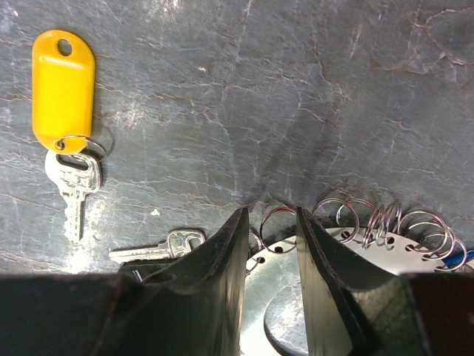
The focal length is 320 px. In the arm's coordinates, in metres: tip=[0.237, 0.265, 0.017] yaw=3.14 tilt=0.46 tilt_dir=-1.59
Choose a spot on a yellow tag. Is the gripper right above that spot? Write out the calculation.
Yellow tag: at (62, 58)
Spot straight below the gripper: (272, 209)
Error right in the image ≈ -0.079 m
Error up in the image ≈ 0.070 m
Image right, in the arm's axes = (cos(yaw), sin(yaw)) = (cos(3.14), sin(3.14)) = (-1.000, 0.002)
Image up, in the arm's axes = (-sin(yaw), cos(yaw)) = (-0.002, -1.000)
Move = error right × image right + error up × image up = -0.079 × (-1.000, 0.002) + 0.070 × (-0.002, -1.000) = (0.079, -0.070) m
New position = tip + move = (0.237, 0.265) + (0.079, -0.070) = (0.316, 0.195) m
Length of the move = √(0.079² + (-0.070)²) = 0.106 m
Lined up (within 0.02 m)? 0.106 ≥ 0.02, so no
